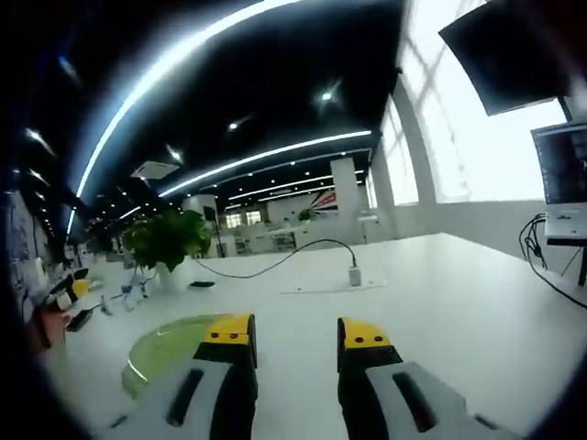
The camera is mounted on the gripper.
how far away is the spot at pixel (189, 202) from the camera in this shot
5.23 m.
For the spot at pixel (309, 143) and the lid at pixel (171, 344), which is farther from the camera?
The spot at pixel (309, 143).
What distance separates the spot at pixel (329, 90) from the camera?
2.48 m.
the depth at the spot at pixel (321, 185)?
5.47 m.
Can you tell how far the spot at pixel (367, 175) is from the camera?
5.70 m.
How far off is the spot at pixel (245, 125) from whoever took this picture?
3.14 m.
